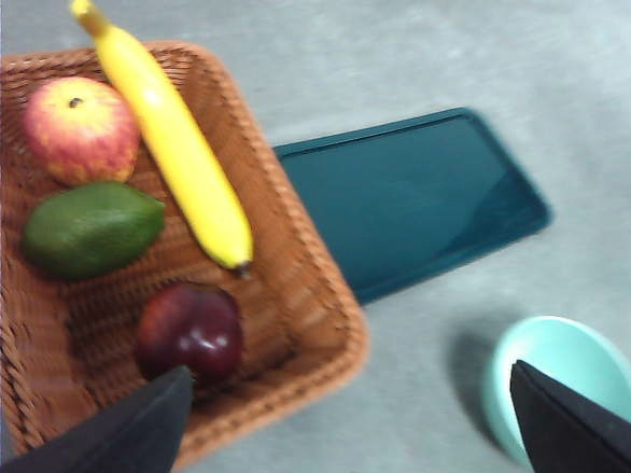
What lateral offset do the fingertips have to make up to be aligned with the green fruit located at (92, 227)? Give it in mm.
It comes to 161 mm left.
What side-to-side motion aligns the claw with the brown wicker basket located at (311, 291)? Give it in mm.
Best guess: 29 mm left.
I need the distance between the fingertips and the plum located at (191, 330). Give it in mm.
Roughly 188 mm.
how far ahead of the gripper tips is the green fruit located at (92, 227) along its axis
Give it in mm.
About 184 mm, forward only.
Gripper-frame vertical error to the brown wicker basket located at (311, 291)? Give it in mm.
Go 67 mm down.
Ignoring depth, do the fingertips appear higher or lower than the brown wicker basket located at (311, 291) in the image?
In the image, the fingertips appear lower than the brown wicker basket located at (311, 291).
